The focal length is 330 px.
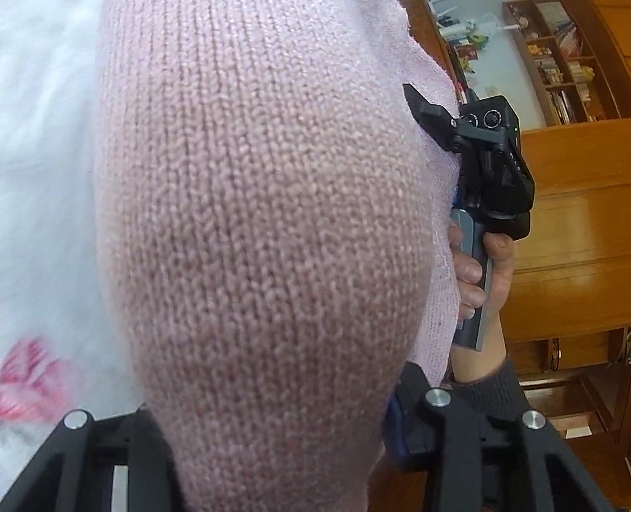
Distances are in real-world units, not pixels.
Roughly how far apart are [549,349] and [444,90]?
2.02 m

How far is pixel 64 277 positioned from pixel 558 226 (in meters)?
1.96

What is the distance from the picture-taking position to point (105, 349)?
9.6 cm

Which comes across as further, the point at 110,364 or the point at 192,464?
the point at 110,364

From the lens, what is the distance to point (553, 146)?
1432mm

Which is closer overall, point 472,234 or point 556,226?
point 472,234

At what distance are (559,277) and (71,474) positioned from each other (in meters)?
1.97

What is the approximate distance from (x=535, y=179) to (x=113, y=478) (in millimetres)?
1983

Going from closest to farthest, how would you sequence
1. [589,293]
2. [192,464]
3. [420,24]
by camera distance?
1. [192,464]
2. [589,293]
3. [420,24]

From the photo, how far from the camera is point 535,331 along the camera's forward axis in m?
1.53

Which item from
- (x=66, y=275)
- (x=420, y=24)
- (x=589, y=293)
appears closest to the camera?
(x=66, y=275)

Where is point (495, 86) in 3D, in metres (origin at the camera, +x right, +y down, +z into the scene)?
(1.430, -1.330, 2.096)

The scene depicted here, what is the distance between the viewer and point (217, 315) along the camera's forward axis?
0.06 m

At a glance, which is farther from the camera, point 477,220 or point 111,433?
point 477,220

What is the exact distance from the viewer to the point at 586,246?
1361mm

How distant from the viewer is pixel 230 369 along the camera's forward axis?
61 millimetres

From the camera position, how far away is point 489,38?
6.751 ft

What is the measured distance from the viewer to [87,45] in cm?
8.8

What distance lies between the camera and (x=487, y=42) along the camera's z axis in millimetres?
2069

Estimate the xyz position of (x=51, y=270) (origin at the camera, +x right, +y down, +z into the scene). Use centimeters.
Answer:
(-8.5, 0.5, 8.2)

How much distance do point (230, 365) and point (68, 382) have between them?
7.0 cm

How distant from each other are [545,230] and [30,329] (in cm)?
195.9

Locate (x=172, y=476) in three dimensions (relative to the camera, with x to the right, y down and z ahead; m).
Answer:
(-0.031, 0.049, 0.057)
